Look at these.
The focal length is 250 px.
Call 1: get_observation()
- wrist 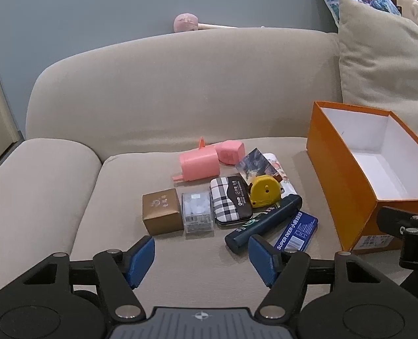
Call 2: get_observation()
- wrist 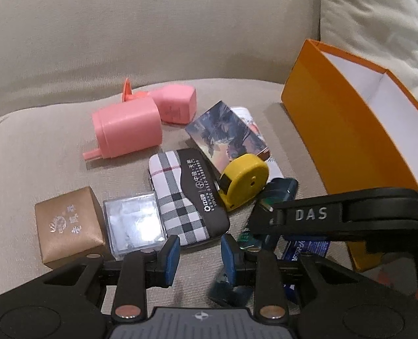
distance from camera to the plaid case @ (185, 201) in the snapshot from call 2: 21.6 cm.
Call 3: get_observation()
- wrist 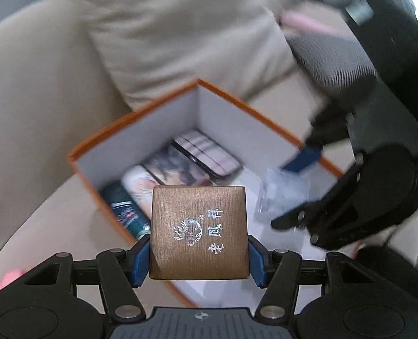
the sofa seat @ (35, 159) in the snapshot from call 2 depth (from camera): 26.3 cm.
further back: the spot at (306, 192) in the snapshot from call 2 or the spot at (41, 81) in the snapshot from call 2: The spot at (41, 81) in the snapshot from call 2.
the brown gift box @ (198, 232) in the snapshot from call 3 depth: 13.2 cm.
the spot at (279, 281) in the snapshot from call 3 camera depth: 7.6 cm.
